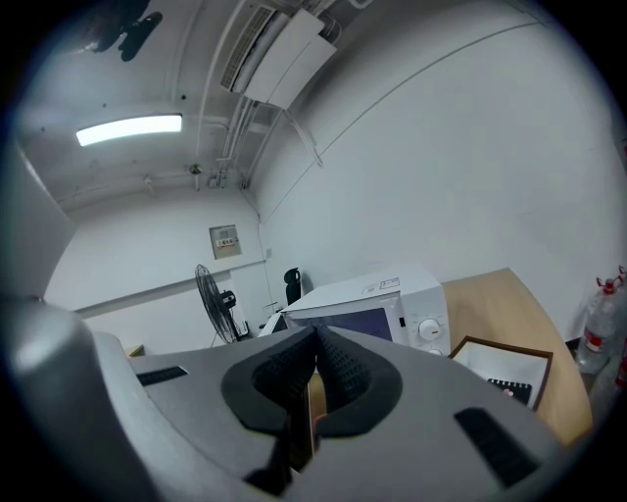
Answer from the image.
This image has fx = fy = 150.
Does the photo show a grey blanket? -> nope
